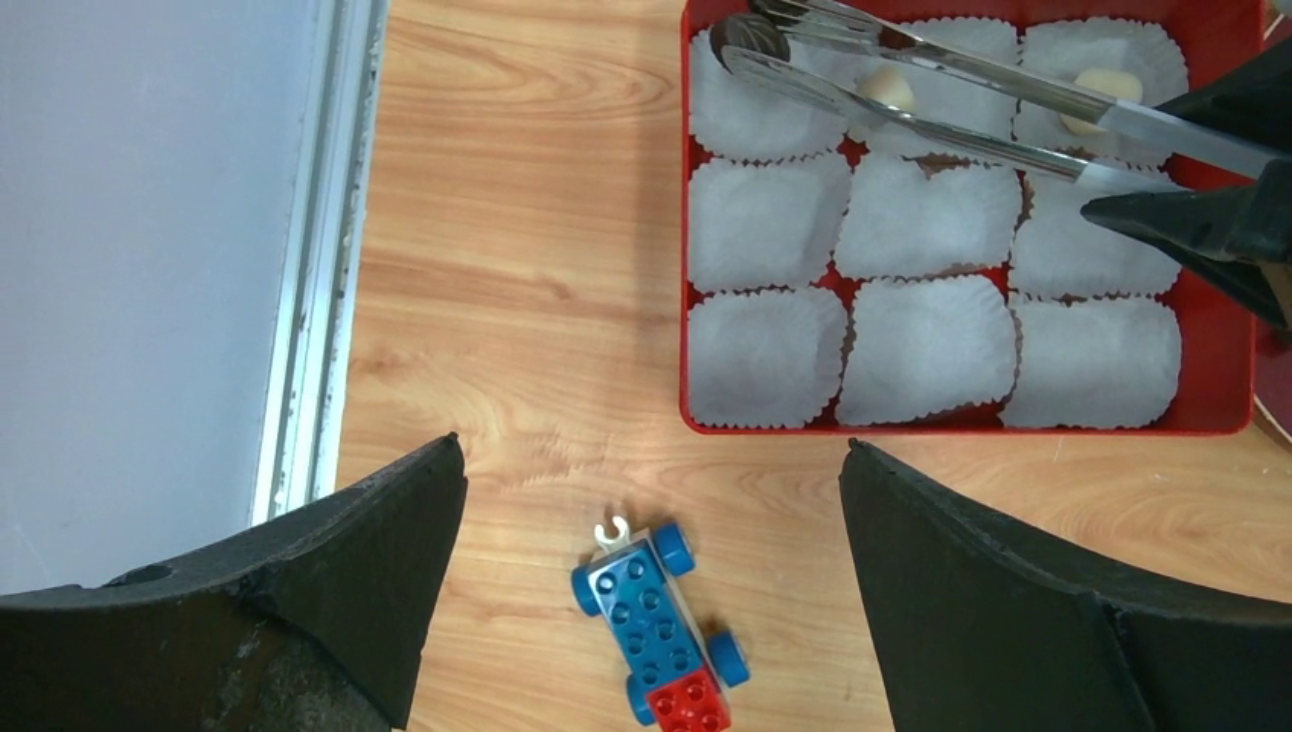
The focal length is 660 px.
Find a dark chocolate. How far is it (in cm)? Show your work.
Location: (747, 31)
Edge pixels: (710, 42), (783, 35)
Span in the image = sqrt((783 - 710)**2 + (42 - 35)**2) = 73 px
Real span ~ 3.5 cm
Depth = focal length * real span / span in the image = 660 * 3.5 / 73 = 31.6 cm
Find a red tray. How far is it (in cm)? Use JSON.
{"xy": [1218, 410], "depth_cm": 29.7}
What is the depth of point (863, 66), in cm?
32.7
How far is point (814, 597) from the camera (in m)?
0.353
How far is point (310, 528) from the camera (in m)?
0.090
